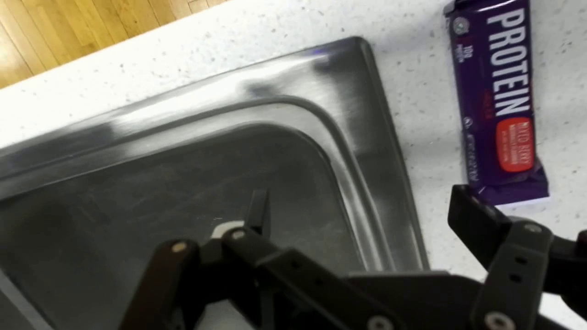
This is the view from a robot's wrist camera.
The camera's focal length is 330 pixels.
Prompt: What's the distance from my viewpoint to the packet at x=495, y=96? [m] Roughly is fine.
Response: 0.20

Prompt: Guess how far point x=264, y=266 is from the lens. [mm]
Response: 92

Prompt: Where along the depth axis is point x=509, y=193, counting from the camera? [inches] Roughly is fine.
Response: 9

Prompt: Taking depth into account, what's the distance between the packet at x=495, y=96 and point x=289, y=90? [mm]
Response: 124

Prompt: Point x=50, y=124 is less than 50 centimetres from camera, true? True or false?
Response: true

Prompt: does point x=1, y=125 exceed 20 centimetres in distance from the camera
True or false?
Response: true

